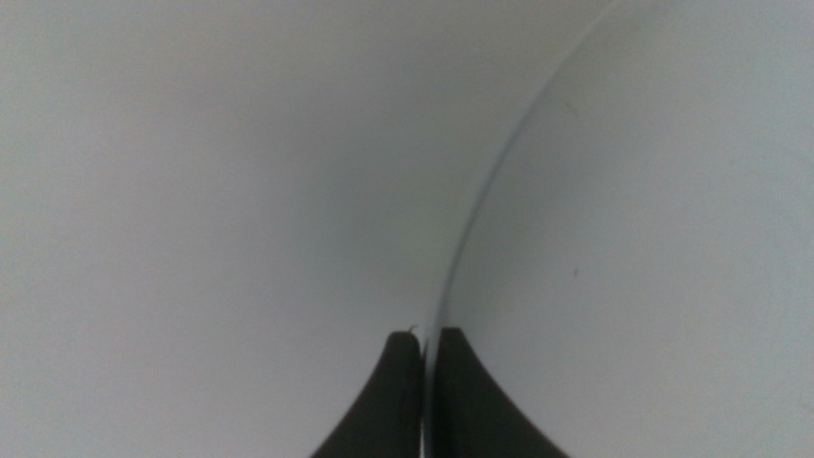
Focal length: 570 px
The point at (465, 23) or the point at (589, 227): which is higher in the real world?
point at (589, 227)
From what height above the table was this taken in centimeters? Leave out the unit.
17.4
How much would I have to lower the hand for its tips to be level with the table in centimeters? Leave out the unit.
6.3
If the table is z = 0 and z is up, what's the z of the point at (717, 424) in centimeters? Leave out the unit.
3.4
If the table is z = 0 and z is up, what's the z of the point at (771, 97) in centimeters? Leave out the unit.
3.3
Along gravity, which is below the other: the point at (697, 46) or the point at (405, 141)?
point at (405, 141)
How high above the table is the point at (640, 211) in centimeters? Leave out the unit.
3.2
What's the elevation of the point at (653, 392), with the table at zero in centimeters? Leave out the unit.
3.4
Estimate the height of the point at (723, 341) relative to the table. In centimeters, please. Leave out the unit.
3.4
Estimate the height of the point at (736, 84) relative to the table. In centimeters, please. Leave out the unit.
3.2
